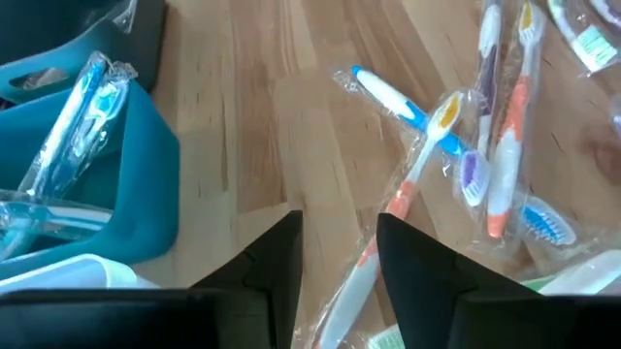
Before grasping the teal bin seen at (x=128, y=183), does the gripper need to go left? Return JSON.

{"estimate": true}

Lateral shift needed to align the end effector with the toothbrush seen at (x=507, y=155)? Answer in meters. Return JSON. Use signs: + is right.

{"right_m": 0.108}

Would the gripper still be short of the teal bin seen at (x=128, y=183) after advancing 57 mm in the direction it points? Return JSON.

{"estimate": true}

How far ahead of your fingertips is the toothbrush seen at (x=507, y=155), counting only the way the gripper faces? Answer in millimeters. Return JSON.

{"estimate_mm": 85}

